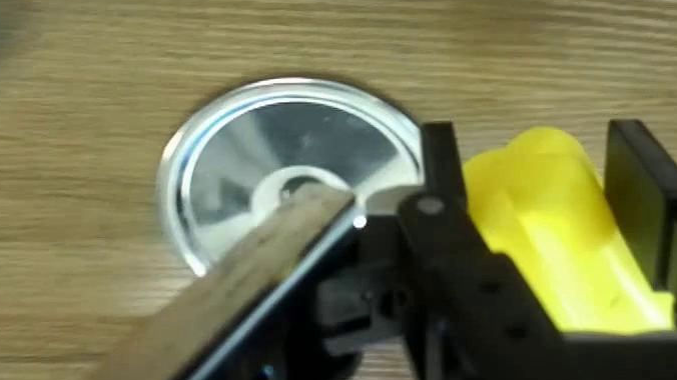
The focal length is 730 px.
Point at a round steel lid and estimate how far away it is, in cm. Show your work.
Pixel: (294, 131)
Opposite edges: (159, 207), (396, 108)
Size in the image = √((396 - 159)² + (207 - 108)²) = 257 px
Physical size ≈ 9.3 cm
Distance = focal length × physical size / size in the image = 730 × 9.3 / 257 = 26.4 cm
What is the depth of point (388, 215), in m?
0.13
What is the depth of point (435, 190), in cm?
13.1
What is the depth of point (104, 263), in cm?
27.3
